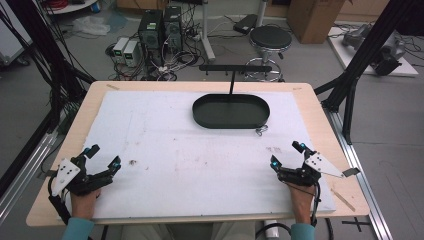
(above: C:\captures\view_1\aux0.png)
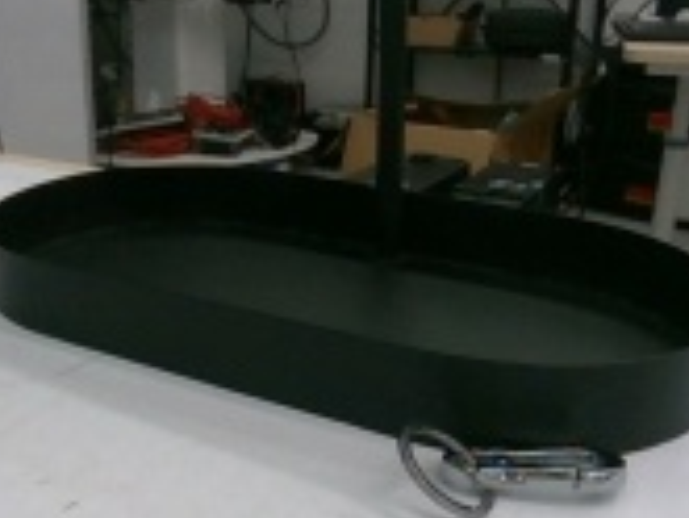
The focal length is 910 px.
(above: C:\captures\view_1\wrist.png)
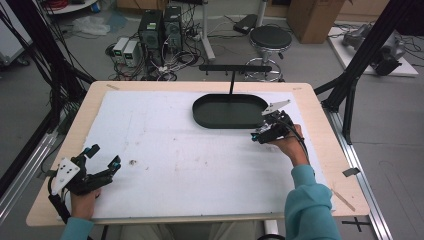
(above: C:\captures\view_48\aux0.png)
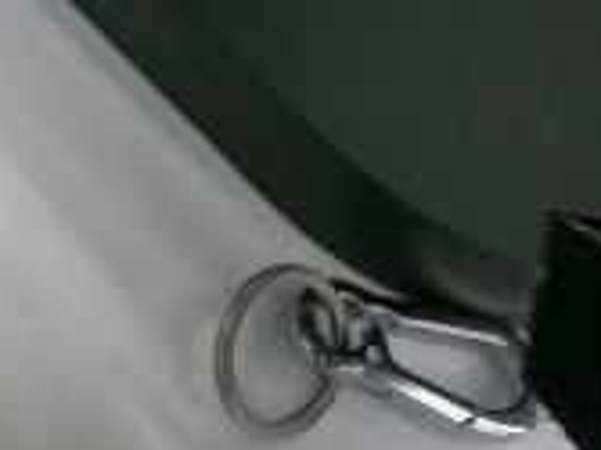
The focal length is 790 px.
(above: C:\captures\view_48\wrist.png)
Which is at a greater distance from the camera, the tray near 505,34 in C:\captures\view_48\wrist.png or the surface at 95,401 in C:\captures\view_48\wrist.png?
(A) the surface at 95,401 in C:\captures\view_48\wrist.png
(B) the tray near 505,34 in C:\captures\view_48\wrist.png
(B)
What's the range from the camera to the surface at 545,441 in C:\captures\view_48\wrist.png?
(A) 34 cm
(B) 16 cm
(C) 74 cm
(B)
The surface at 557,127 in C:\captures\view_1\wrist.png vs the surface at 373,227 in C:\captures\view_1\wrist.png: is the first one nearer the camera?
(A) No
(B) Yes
(A)
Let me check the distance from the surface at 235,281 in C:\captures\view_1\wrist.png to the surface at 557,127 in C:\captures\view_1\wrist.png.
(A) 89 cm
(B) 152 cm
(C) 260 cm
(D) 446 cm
(C)
